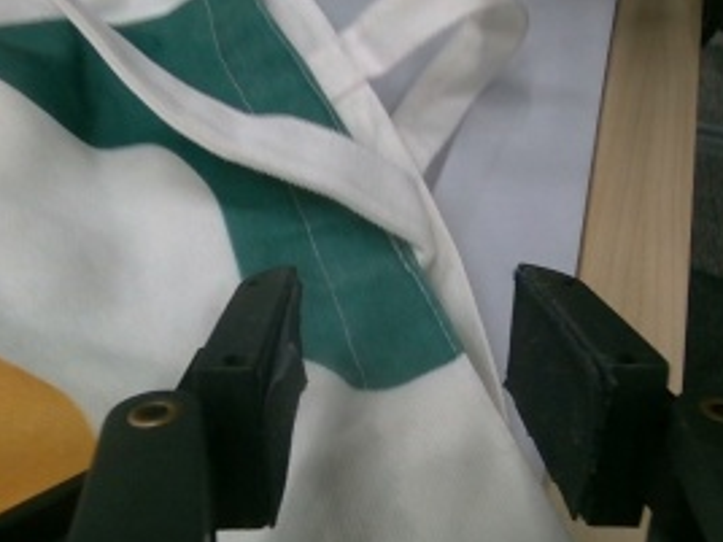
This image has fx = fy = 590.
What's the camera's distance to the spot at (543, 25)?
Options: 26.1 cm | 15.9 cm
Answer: 26.1 cm
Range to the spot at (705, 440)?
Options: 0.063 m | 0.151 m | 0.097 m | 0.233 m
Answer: 0.063 m
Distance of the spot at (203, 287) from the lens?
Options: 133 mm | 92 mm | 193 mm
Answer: 133 mm
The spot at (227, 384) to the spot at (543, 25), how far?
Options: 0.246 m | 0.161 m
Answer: 0.246 m
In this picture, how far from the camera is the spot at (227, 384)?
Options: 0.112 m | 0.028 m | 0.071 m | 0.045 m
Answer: 0.071 m
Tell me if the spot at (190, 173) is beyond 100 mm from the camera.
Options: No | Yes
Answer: Yes
